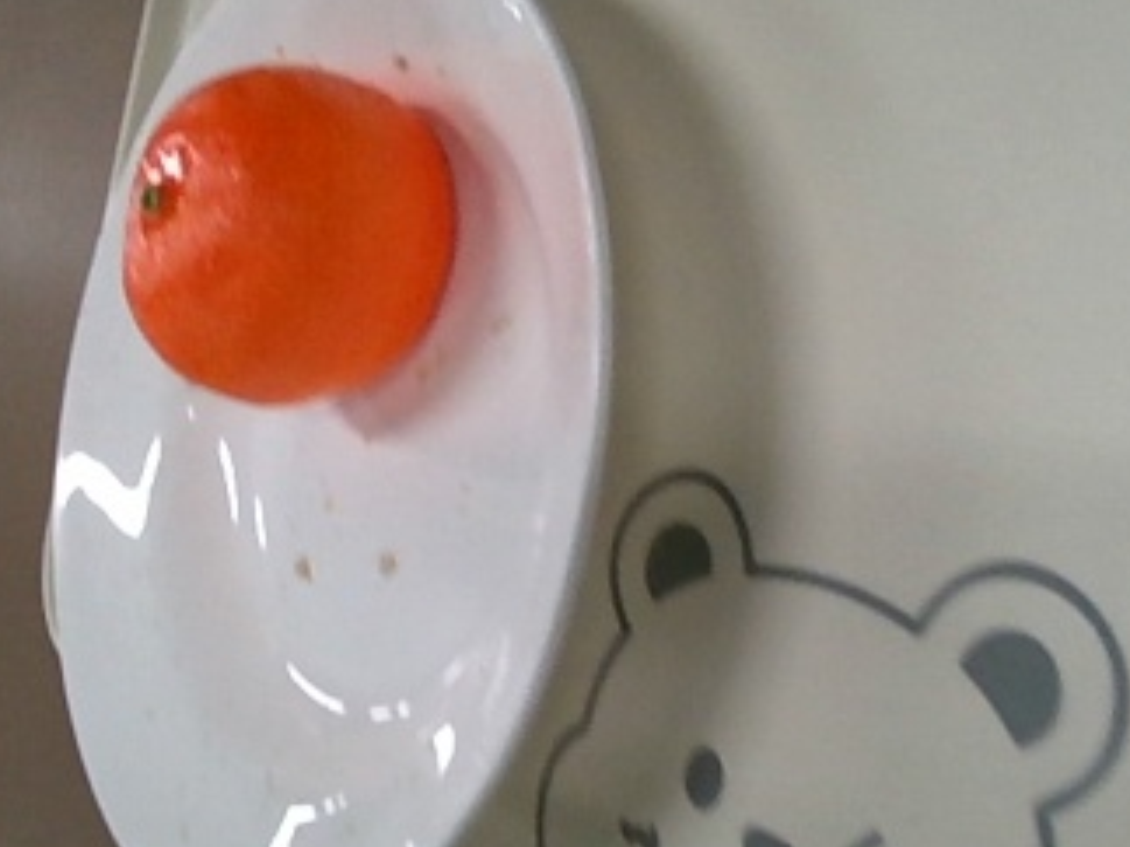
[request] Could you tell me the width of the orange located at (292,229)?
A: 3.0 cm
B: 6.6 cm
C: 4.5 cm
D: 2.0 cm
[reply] B
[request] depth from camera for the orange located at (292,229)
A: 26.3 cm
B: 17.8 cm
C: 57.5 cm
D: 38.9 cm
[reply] A
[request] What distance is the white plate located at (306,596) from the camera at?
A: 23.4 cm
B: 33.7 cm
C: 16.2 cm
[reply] B
